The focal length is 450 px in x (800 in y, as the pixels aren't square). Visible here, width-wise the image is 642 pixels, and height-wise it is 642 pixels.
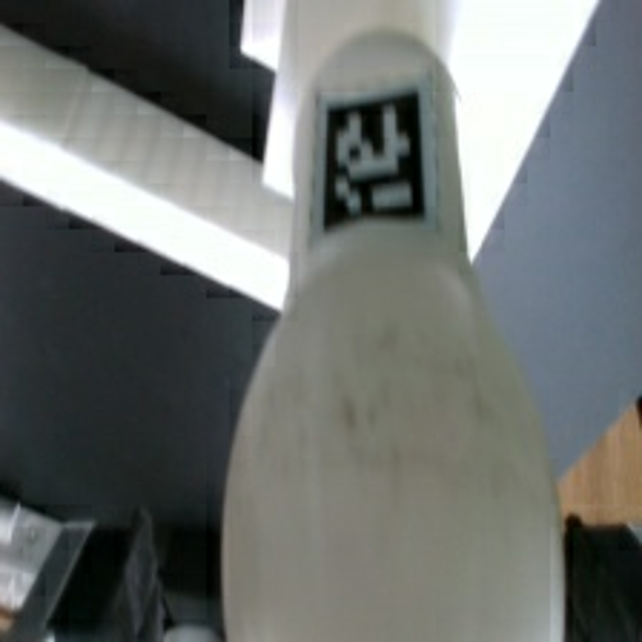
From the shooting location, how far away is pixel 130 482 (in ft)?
1.263

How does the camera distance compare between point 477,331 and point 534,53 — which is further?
point 534,53

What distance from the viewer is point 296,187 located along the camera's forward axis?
0.333ft

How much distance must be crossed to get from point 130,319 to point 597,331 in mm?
275

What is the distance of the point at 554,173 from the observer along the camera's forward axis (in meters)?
0.208

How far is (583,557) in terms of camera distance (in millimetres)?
77

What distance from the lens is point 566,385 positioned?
27.7cm

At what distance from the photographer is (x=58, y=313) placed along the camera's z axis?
0.288 meters

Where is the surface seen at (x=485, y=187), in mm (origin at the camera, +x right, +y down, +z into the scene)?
(61, -28, 174)

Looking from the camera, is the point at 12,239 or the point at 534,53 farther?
the point at 12,239

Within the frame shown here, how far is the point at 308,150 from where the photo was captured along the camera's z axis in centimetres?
10.0

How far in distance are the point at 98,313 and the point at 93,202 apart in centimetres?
10.0

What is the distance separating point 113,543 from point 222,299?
19.4cm

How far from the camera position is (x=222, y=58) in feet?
0.645

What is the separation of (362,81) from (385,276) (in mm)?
37

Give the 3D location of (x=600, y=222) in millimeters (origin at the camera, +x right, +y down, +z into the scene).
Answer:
(132, -25, 218)

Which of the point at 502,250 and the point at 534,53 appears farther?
the point at 502,250
